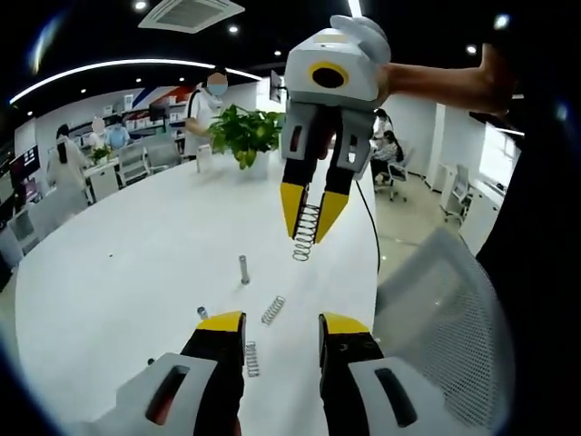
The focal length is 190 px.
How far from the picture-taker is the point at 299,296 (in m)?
0.31

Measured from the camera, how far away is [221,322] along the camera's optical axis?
0.09m

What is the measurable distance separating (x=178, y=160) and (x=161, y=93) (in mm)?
4396

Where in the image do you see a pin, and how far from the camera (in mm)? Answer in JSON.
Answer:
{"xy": [243, 268], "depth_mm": 309}

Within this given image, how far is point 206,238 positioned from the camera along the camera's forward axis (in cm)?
43.3

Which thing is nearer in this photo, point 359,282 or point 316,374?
point 316,374

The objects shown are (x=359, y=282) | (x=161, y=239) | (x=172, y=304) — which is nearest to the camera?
(x=172, y=304)

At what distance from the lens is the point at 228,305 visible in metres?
0.28

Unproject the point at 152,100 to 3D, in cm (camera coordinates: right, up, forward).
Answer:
(-386.4, 368.5, 366.5)

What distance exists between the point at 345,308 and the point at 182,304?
0.27 m

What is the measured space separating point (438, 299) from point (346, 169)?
239 mm

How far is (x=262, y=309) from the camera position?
281 millimetres

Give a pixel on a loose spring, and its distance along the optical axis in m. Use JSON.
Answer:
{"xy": [273, 310], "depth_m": 0.274}

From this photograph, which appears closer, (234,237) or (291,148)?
(291,148)

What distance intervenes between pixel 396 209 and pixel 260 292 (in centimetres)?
274.2

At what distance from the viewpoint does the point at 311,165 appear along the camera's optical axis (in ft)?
0.54

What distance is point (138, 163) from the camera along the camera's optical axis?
2.14 metres

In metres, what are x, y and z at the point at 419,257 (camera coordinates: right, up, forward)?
(0.219, -0.050, 0.255)

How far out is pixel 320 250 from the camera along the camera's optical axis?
414 mm

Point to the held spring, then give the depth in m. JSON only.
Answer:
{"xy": [307, 231], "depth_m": 0.167}
